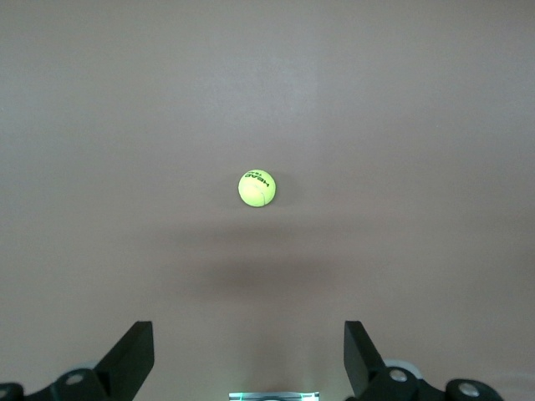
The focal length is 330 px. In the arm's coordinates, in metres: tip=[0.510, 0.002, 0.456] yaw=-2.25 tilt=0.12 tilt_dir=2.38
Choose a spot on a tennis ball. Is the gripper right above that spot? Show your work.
Tennis ball: at (257, 187)
Where the gripper would land: (266, 192)
Error right in the picture ≈ -0.016 m
Error up in the picture ≈ 0.009 m
Picture right, in the arm's axes = (cos(yaw), sin(yaw)) = (cos(-2.25), sin(-2.25)) = (-0.628, -0.778)
Picture up, in the arm's axes = (-sin(yaw), cos(yaw)) = (0.778, -0.628)
Move = error right × picture right + error up × picture up = -0.016 × (-0.628, -0.778) + 0.009 × (0.778, -0.628) = (0.017, 0.007) m
Goal = tip + move = (0.510, 0.002) + (0.017, 0.007) = (0.527, 0.009) m
Distance to move = √(0.017² + 0.007²) = 0.018 m
Lined up (within 0.02 m)? 0.018 < 0.02, so yes
